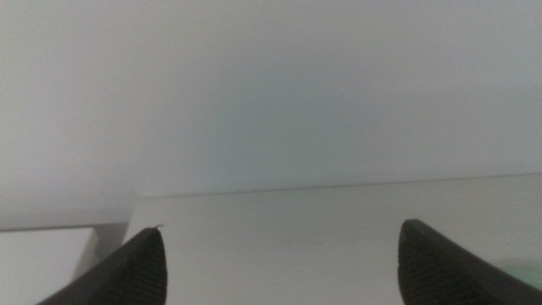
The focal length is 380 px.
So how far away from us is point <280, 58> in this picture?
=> 20.8 inches
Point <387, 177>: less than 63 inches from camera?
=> yes
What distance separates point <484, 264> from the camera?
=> 3.5 inches
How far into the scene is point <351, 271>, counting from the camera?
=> 19.9 inches
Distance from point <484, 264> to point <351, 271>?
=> 17.3 inches
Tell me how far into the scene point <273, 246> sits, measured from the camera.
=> 21.6 inches
